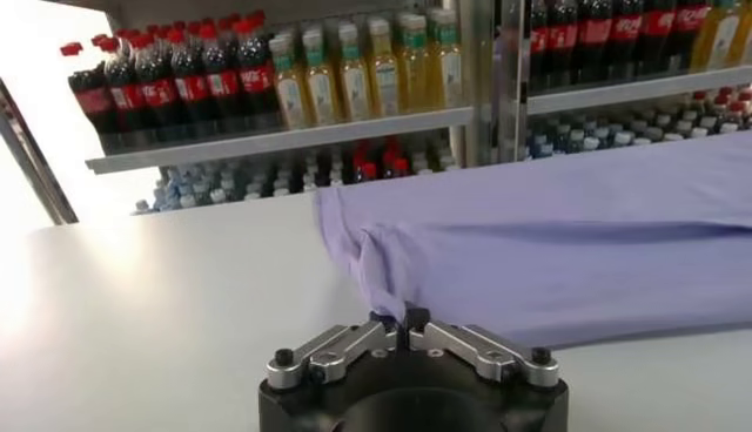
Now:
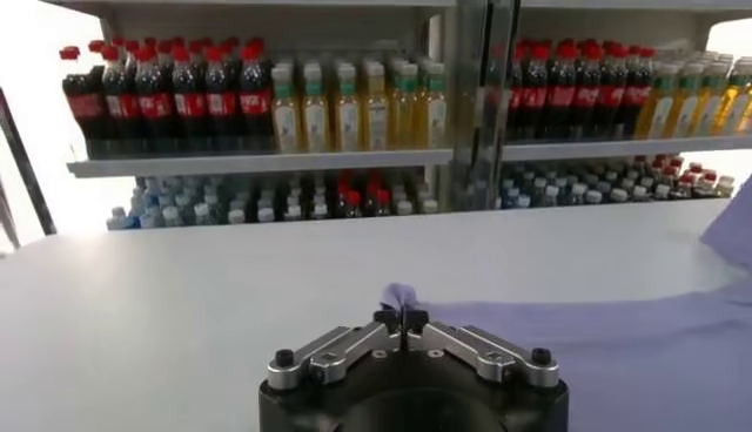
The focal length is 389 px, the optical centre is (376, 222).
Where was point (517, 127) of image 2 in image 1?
[545, 74]
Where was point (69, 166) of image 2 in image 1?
[88, 163]
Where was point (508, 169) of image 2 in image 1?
[540, 124]
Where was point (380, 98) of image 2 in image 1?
[387, 58]
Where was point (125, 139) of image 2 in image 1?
[135, 131]
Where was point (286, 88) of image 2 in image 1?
[285, 59]
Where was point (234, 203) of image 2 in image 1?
[251, 186]
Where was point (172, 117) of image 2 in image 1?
[176, 104]
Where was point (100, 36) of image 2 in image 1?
[106, 31]
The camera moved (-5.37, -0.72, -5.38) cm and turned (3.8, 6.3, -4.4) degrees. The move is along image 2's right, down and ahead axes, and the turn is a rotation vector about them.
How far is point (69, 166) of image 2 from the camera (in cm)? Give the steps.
Match in image 1: (88, 163)
Lens distortion: small
With the camera's turn undone = (88, 163) rotated by (-3.8, -6.3, 4.4) degrees = (24, 159)
Disparity in x = 24 - 69 = -45 px
Pixels from centre = 24 - 376 = -352 px
Depth = (focal length * move right - pixels from centre * move ahead) / disparity = (389 * (-5.37) - (-352) * (-5.38)) / (-45) = (-2088.93 - 1893.76) / (-45) = -3982.69 / (-45) = 88.5 cm
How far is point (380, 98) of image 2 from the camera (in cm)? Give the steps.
Match in image 1: (387, 58)
Lens distortion: small
With the camera's turn undone = (387, 58) rotated by (-3.8, -6.3, 4.4) degrees = (356, 87)
Disparity in x = 356 - 380 = -24 px
Pixels from centre = 356 - 376 = -20 px
Depth = (focal length * move right - pixels from centre * move ahead) / disparity = (389 * (-5.37) - (-20) * (-5.38)) / (-24) = (-2088.93 - 107.6) / (-24) = -2196.53 / (-24) = 91.5 cm
